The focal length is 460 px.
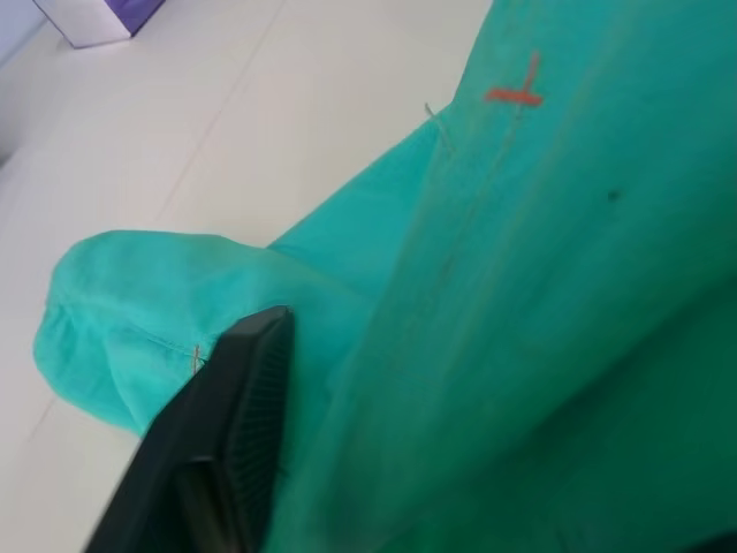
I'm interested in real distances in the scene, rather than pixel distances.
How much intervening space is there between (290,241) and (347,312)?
0.044m

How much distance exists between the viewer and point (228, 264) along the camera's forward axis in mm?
124

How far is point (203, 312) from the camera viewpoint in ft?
0.383

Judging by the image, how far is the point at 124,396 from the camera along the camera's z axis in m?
0.128

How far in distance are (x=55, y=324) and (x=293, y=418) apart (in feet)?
0.384

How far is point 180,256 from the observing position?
0.136m

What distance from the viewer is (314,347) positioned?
0.096m

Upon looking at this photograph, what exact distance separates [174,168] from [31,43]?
16.17 inches

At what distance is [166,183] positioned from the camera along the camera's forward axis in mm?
270

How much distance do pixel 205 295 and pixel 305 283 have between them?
0.030m

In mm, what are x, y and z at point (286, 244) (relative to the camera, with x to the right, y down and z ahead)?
(-25, -10, 137)

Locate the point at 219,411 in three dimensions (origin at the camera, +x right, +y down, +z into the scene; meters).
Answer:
(-0.022, 0.019, 0.066)

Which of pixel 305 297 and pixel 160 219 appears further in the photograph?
pixel 160 219

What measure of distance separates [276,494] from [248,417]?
0.018 m

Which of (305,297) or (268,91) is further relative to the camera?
(268,91)

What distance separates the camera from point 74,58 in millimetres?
443

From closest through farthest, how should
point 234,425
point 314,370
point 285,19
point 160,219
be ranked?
point 234,425
point 314,370
point 160,219
point 285,19

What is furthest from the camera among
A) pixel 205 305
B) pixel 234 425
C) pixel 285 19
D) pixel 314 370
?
pixel 285 19

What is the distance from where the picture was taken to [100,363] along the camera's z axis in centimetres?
14.3

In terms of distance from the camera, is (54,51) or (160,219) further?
(54,51)

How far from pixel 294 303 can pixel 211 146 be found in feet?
0.685

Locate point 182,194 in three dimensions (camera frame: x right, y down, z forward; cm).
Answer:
(-10.7, -4.9, 25.9)

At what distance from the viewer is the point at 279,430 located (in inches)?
3.09
